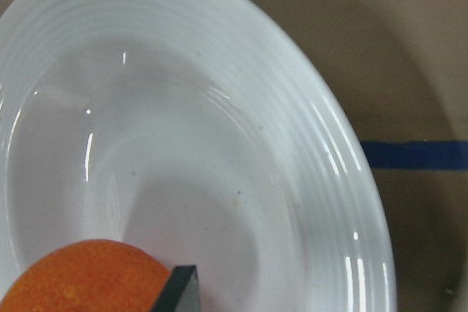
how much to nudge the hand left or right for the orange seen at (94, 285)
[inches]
3.4 in left
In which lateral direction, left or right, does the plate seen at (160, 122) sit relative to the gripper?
left
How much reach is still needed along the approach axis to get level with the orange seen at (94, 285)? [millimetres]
5 mm
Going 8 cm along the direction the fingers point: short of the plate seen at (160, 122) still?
no
